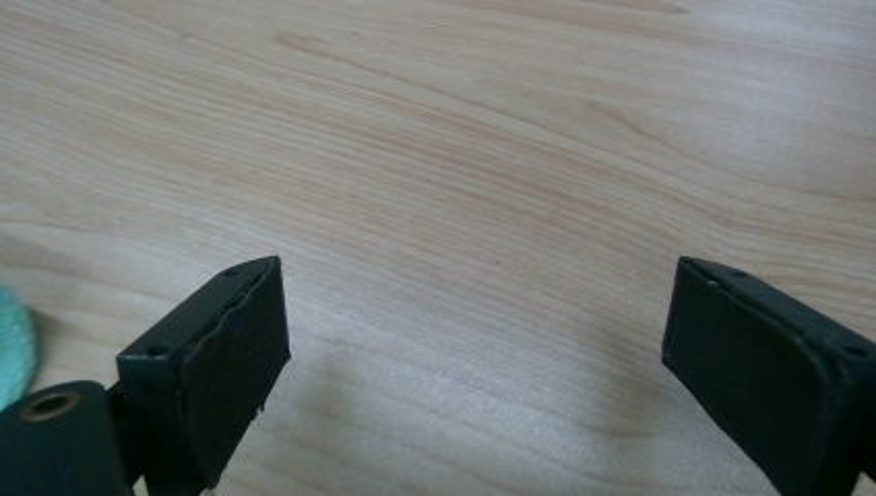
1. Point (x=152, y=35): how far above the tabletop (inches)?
0 in
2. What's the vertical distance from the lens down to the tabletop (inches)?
4 in
